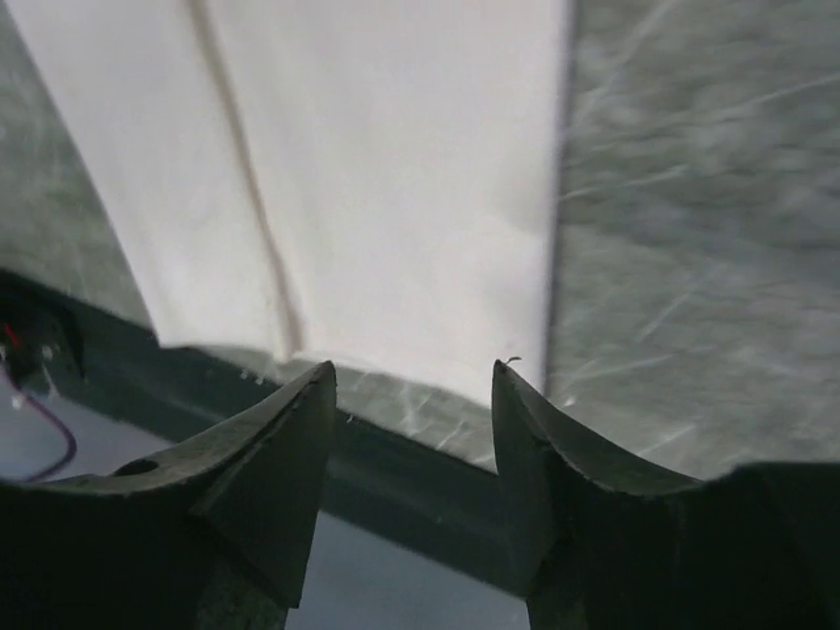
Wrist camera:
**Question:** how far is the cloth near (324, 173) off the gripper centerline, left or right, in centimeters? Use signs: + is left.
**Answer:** 4.2

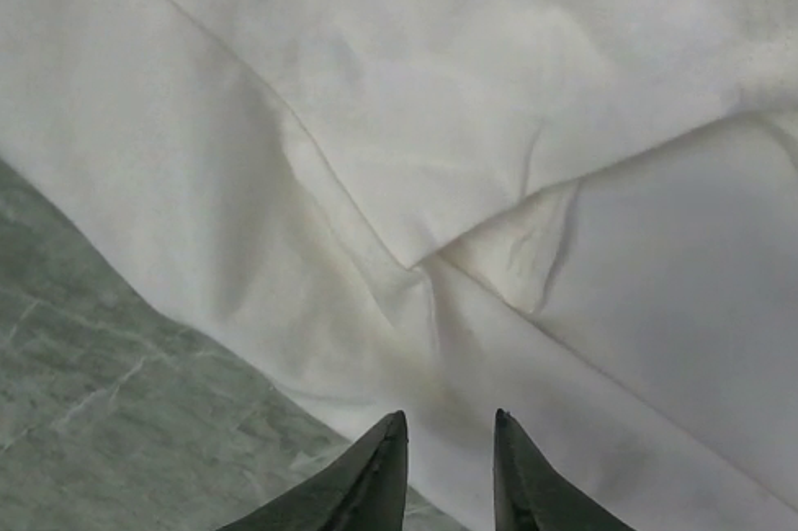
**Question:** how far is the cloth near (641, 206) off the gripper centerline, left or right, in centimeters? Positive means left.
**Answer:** -4.6

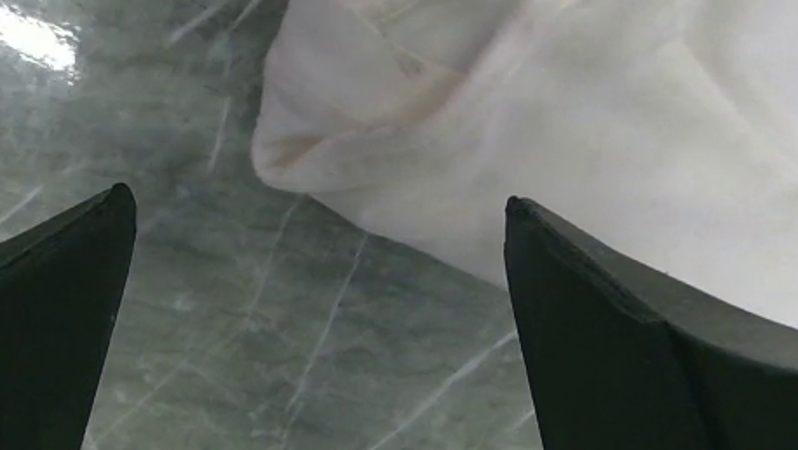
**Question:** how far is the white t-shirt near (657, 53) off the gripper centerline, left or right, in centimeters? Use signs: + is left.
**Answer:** -8.3

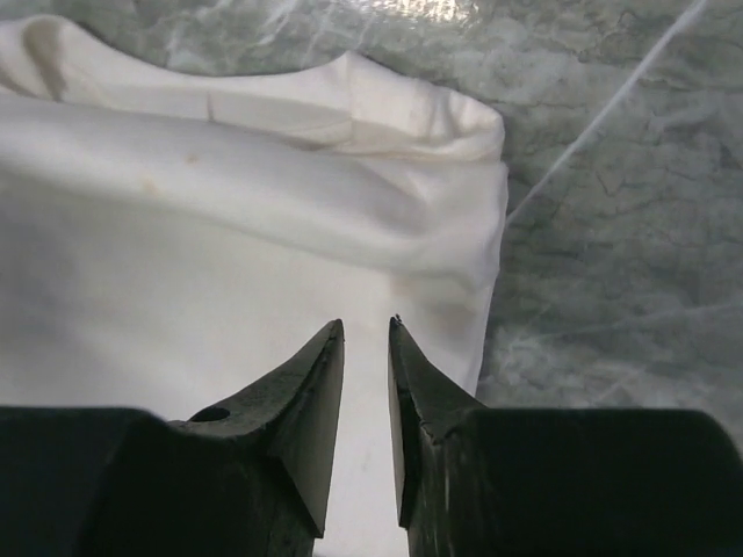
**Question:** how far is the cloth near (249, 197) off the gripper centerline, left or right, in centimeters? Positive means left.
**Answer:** 3.7

